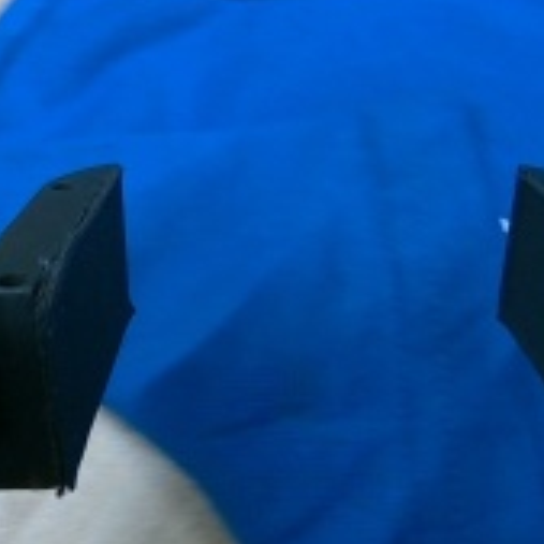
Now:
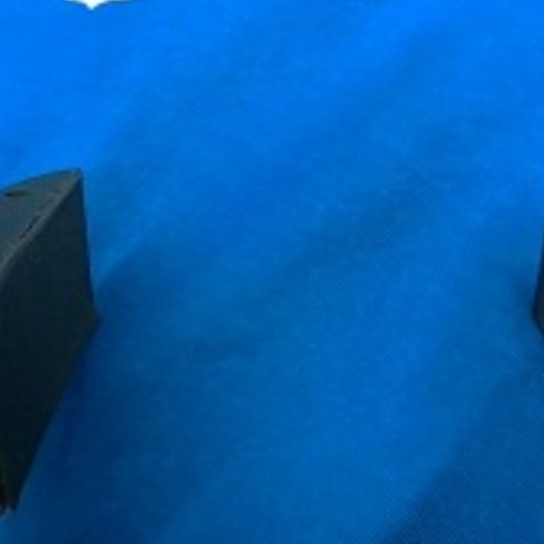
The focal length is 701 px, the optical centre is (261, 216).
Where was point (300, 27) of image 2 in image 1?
[133, 67]
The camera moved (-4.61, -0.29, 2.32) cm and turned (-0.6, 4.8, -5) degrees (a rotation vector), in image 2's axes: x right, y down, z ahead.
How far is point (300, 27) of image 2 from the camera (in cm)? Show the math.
Match in image 1: (133, 67)
Lens distortion: small
Without the rotation = (133, 67) rotated by (0.6, -4.8, 5) degrees = (85, 43)
Parallax in x = 85 - 300 = -215 px
Pixels from centre = 85 - 261 = -176 px
Depth = (focal length · move right - pixels from centre · move ahead) / parallax = (701 · (-4.61) - (-176) · 2.32) / (-215) = (-3231.61 - (-408.32)) / (-215) = -2823.29 / (-215) = 13.1 cm
